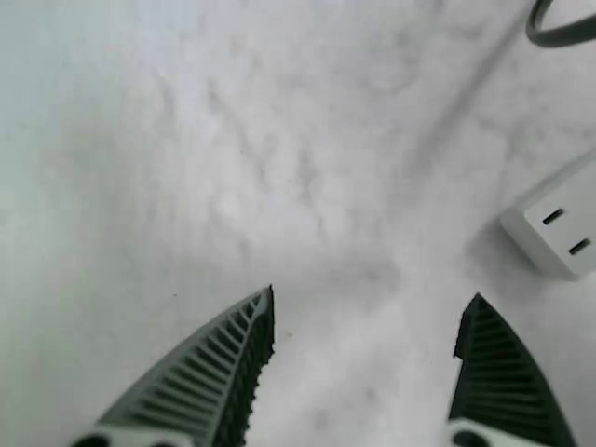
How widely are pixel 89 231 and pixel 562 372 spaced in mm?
173

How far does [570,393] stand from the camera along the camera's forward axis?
0.14m

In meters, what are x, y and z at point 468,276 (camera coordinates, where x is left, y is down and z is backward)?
(-0.060, 0.019, -0.141)

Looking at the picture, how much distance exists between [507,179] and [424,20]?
0.06 m

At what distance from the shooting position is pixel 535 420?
83 millimetres

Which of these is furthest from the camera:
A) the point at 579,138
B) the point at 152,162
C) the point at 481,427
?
the point at 152,162

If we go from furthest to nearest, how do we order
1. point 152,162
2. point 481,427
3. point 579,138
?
point 152,162
point 579,138
point 481,427

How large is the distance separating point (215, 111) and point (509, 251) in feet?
0.37

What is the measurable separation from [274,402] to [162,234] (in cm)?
7.3

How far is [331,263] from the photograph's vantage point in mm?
149

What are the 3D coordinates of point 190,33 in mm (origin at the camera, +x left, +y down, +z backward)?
(37, -70, -161)

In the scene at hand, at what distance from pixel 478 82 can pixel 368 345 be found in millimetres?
96

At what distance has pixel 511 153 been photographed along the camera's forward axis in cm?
14.1

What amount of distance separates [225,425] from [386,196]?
0.302 feet

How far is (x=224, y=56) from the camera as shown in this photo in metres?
0.16

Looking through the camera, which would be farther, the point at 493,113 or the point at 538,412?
the point at 493,113

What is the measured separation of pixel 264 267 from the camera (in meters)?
0.15

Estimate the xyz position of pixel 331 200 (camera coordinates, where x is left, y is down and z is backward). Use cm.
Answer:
(-1.5, -0.6, -15.0)

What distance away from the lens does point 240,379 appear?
9.3 centimetres

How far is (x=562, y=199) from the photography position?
0.12 m

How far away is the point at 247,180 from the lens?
15.5 centimetres

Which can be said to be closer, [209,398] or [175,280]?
[209,398]

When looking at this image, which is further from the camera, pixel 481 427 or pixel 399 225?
pixel 399 225
